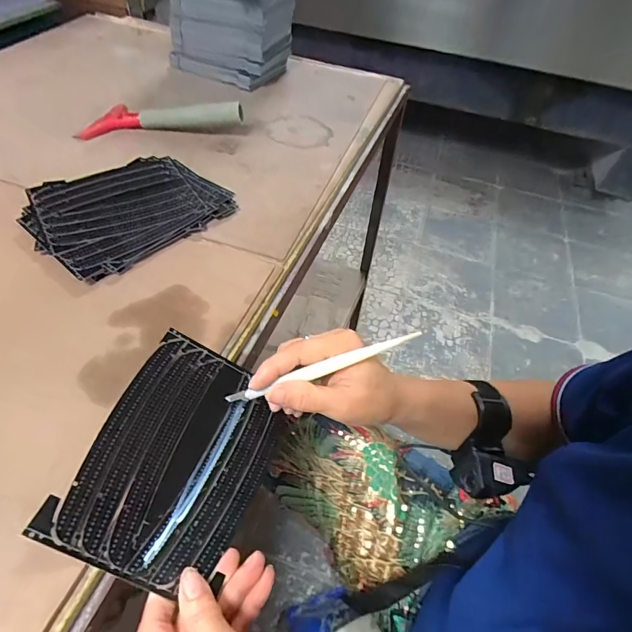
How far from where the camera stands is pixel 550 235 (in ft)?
5.283

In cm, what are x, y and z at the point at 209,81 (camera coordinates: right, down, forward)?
(-18.0, -39.5, 69.3)

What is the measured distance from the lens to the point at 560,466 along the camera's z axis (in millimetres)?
263

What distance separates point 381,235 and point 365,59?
65.3 centimetres

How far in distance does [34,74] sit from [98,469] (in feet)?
2.189

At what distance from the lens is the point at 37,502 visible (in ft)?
0.844

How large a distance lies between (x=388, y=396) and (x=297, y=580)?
775 millimetres

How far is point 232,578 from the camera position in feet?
0.877

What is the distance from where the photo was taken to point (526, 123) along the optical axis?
143.5 cm

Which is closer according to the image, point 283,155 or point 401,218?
point 283,155

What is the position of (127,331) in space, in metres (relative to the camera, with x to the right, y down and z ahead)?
(-0.160, 0.013, 0.351)

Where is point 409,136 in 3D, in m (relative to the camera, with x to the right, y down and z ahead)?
(0.383, -0.733, 1.678)

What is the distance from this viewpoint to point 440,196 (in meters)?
1.669

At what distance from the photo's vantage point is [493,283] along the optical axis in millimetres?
1452

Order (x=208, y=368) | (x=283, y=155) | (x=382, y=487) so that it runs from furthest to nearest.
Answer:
(x=283, y=155)
(x=382, y=487)
(x=208, y=368)

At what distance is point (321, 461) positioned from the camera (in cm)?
52.6

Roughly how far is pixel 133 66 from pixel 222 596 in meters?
0.789

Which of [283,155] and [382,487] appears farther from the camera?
[283,155]

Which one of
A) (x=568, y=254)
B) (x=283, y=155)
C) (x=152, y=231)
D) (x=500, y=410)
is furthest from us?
(x=568, y=254)

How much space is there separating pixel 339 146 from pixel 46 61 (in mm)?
484

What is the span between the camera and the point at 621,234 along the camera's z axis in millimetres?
1651

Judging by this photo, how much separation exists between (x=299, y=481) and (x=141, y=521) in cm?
29.9

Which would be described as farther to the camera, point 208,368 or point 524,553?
point 208,368
